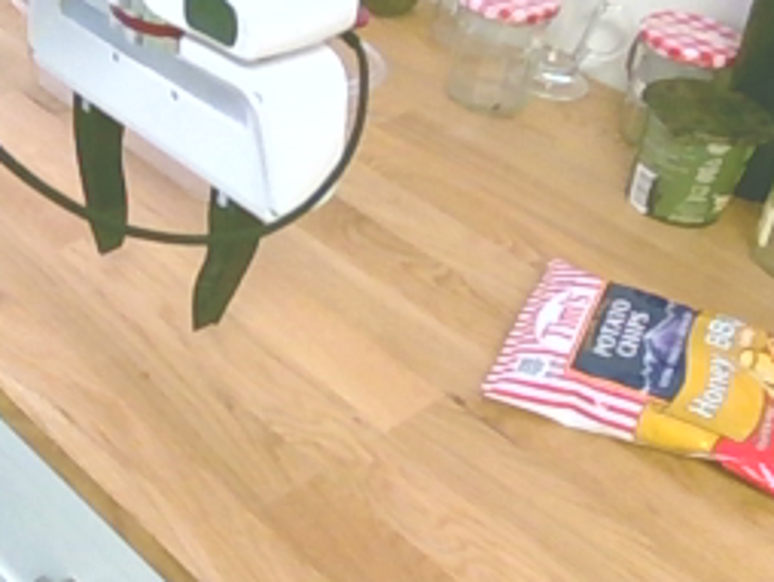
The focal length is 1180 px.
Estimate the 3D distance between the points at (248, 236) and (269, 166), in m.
0.08
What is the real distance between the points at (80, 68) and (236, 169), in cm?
11.9
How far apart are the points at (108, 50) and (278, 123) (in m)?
0.12
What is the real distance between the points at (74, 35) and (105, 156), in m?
0.07
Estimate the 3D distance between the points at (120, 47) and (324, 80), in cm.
11.7
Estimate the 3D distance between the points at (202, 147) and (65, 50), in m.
0.11
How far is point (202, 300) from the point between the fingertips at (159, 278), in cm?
5.1
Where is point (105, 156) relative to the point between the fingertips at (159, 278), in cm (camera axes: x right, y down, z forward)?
-2.8, -6.5, -2.0
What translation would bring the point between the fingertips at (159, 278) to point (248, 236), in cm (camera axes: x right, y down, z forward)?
4.9, -2.0, -6.2
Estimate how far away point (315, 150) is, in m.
0.52
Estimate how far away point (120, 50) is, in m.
0.57
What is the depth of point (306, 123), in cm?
51.2
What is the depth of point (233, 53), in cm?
50.3
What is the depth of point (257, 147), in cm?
52.5
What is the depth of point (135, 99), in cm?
57.9
